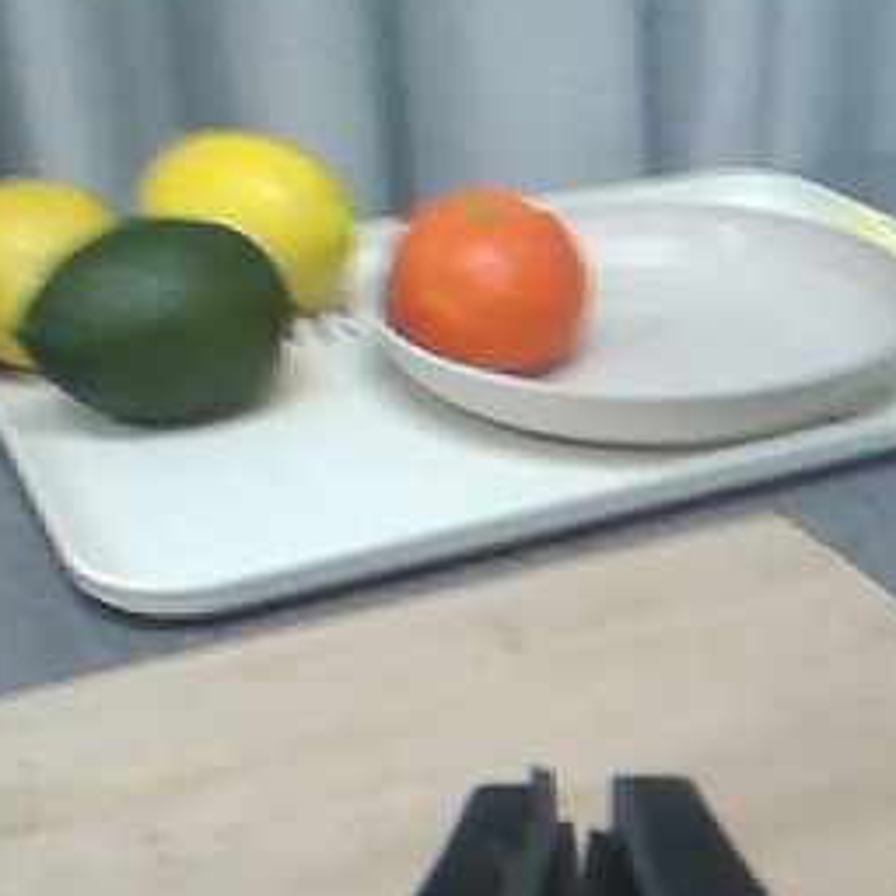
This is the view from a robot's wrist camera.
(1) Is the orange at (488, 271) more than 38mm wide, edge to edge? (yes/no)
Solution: yes
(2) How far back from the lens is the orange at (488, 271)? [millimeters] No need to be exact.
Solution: 566mm
